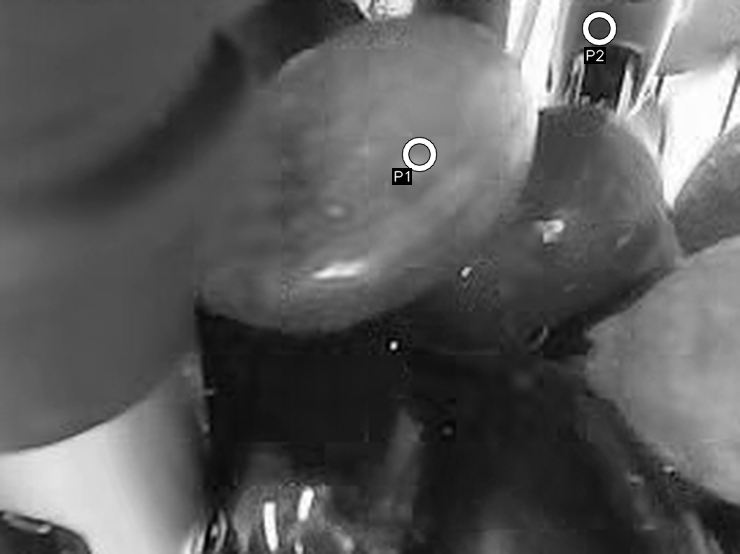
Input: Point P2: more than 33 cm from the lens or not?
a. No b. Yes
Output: a
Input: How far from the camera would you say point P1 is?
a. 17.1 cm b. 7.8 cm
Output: b
